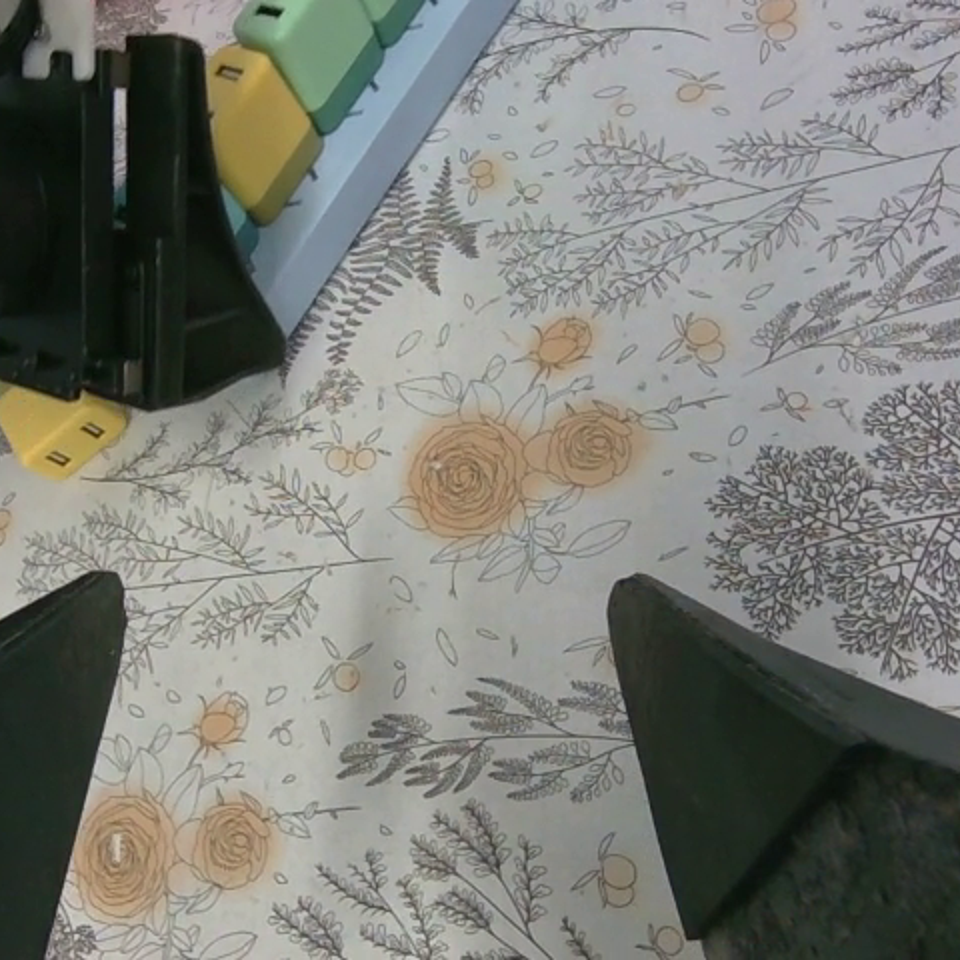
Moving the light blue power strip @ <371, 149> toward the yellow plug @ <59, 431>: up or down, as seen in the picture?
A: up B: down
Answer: B
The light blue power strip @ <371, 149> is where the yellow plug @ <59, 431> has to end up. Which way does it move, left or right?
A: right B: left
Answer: A
